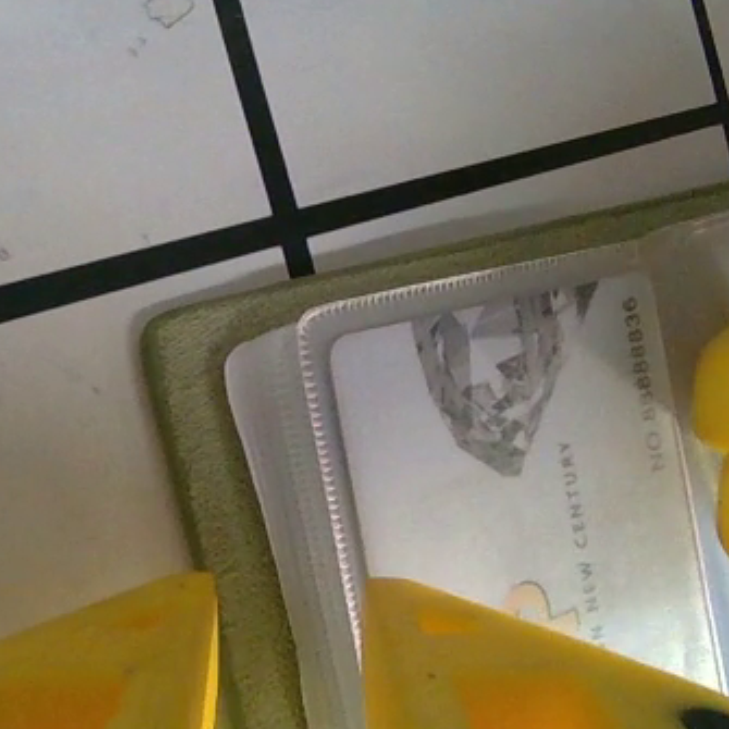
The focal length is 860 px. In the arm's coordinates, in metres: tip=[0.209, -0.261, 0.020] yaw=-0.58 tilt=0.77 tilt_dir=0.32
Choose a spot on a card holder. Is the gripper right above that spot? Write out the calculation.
Card holder: pixel (201, 475)
Going straight down, the gripper lands at: (248, 603)
Gap right in the picture ≈ -0.005 m
Gap up in the picture ≈ 0.015 m
Picture right, in the arm's axes = (cos(yaw), sin(yaw)) = (cos(-0.58), sin(-0.58)) = (0.836, -0.548)
Picture up, in the arm's axes = (-sin(yaw), cos(yaw)) = (0.548, 0.836)
Move = gap right * picture right + gap up * picture up = -0.005 * (0.836, -0.548) + 0.015 * (0.548, 0.836) = (0.004, 0.015) m
New position = tip + move = (0.209, -0.261) + (0.004, 0.015) = (0.213, -0.246) m
Length of the move = sqrt(0.004^2 + 0.015^2) = 0.016 m
Lined up (within 0.02 m)? 0.016 < 0.02, so yes
